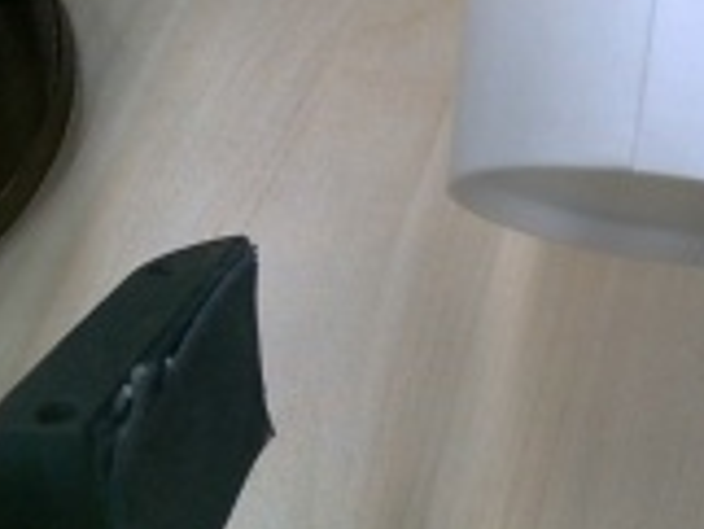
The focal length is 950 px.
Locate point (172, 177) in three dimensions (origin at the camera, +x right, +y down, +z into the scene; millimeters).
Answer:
(-35, -18, 196)

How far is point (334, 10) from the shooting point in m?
0.209

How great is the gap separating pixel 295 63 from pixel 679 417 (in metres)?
0.108

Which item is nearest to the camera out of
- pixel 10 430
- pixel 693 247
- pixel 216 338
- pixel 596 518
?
pixel 10 430

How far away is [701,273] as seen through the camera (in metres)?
0.186

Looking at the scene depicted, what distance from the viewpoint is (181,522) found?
8.1 centimetres

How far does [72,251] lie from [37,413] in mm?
125

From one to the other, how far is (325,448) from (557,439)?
0.141ft

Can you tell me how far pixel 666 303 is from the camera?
18.4cm

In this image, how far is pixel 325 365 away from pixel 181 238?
0.038 metres

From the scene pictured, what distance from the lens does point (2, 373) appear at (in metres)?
0.183

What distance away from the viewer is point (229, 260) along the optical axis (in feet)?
0.312

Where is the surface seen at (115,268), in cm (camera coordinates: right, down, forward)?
(-4.4, 0.1, 18.9)

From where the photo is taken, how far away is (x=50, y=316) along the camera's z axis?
0.611 ft

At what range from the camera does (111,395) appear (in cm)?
7.2

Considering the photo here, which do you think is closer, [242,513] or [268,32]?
[242,513]

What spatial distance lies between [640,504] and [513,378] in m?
0.033

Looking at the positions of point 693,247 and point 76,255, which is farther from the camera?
point 76,255

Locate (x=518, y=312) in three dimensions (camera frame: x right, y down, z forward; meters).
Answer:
(0.033, 0.009, 0.184)

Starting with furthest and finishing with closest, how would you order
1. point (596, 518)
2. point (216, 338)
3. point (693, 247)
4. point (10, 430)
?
point (596, 518) > point (693, 247) > point (216, 338) > point (10, 430)

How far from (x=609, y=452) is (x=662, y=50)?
0.105m

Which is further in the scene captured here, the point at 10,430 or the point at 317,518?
the point at 317,518

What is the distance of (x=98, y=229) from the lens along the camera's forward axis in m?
0.192
